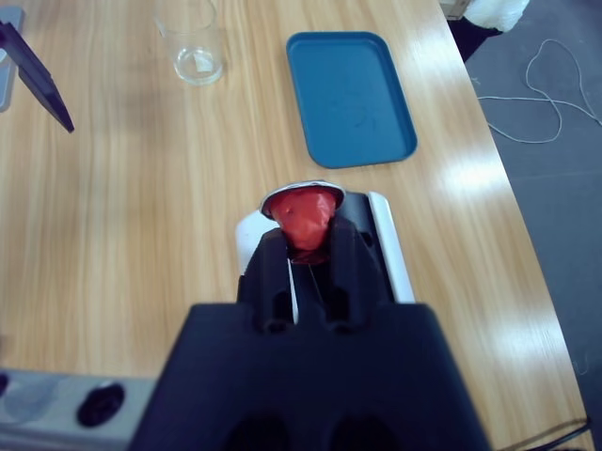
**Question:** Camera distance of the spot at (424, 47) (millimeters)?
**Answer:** 478 mm

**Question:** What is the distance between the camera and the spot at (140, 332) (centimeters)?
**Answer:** 31 cm

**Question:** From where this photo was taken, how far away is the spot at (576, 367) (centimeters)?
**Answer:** 116 cm

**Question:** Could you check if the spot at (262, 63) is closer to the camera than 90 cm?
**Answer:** Yes

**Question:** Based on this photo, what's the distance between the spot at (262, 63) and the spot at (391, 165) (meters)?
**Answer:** 0.25 m

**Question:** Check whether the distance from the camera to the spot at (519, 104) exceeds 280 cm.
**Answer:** No

